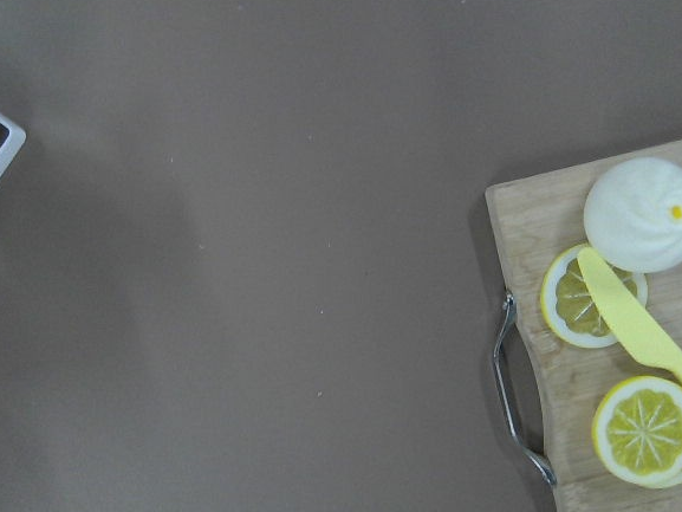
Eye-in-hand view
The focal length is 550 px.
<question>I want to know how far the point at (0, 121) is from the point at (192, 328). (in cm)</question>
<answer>Around 15.5 centimeters, point to point.</answer>
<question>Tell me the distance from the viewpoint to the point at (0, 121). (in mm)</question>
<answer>Roughly 299 millimeters.</answer>
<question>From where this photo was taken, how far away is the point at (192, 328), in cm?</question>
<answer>31.7 centimeters from the camera.</answer>
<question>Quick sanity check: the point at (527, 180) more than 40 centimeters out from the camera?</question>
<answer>no</answer>
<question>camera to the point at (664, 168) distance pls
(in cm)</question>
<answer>The camera is 27.3 centimeters from the point at (664, 168).</answer>
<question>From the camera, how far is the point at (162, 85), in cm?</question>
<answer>I'd estimate 31.0 centimeters.</answer>
